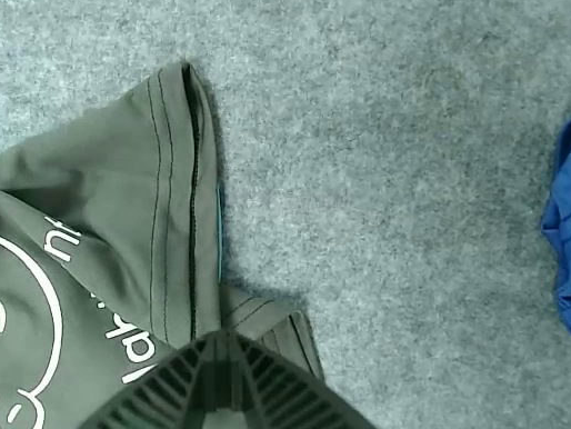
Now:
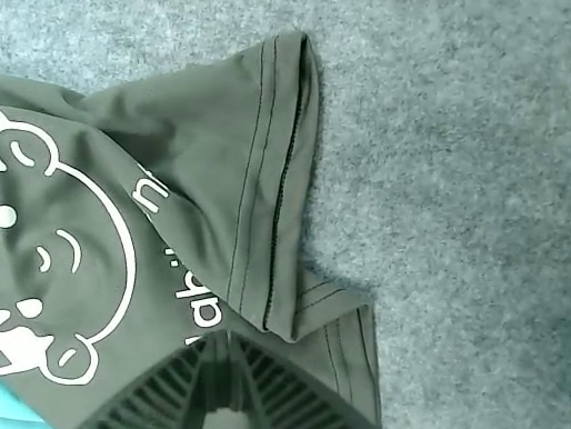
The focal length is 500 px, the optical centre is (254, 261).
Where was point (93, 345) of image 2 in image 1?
[36, 397]
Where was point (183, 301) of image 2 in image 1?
[114, 340]
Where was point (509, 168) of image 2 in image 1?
[411, 155]
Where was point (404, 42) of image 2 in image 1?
[287, 52]
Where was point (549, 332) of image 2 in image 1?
[482, 308]
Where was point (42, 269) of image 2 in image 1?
out of view
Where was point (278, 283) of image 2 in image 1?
[200, 308]
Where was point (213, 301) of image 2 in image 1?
[145, 335]
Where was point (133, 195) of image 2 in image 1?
[45, 247]
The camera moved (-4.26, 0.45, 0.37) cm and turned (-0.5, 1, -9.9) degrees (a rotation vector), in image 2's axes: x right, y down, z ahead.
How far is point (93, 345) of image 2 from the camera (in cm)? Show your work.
Same point in image 1: (36, 397)
Lens distortion: small
Corrected for the turn = (36, 397) rotated by (0.5, -1, 9.9) degrees = (6, 353)
Parallax in x = 6 - 93 = -87 px
Pixels from centre = 6 - 254 = -248 px
Depth = (focal length × move right - pixels from centre × move ahead) / parallax = (500 × (-4.26) - (-248) × 0.37) / (-87) = (-2130 - (-91.76)) / (-87) = -2038.24 / (-87) = 23.4 cm
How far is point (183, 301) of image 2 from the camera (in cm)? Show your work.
Same point in image 1: (114, 340)
Lens distortion: small
Corrected for the turn = (114, 340) rotated by (0.5, -1, 9.9) degrees = (94, 310)
Parallax in x = 94 - 183 = -89 px
Pixels from centre = 94 - 254 = -160 px
Depth = (focal length × move right - pixels from centre × move ahead) / parallax = (500 × (-4.26) - (-160) × 0.37) / (-89) = (-2130 - (-59.2)) / (-89) = -2070.8 / (-89) = 23.3 cm
